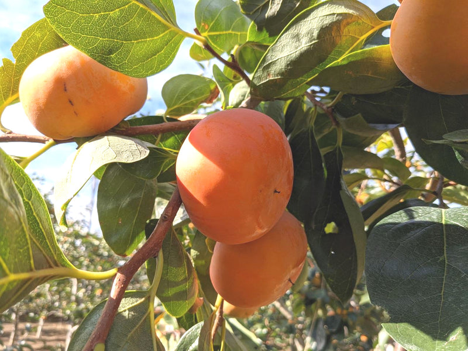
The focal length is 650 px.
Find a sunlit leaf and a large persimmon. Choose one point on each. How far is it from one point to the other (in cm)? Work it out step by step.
Sunlit leaf: at (91, 164), depth: about 34.9 cm
Large persimmon: at (235, 175), depth: about 35.4 cm
Difference across the image: about 7.7 cm
Depth difference = 35.4 - 34.9 = 0.5 cm
Total distance = sqrt(difference across the image^2 + depth difference^2) = sqrt(7.7^2 + 0.5^2) = 7.7 cm
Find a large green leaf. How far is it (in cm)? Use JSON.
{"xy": [341, 234], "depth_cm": 44.4}
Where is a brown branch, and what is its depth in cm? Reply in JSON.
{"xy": [226, 62], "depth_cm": 42.6}
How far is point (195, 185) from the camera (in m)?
0.360
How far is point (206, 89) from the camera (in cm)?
49.4
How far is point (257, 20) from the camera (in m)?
0.434
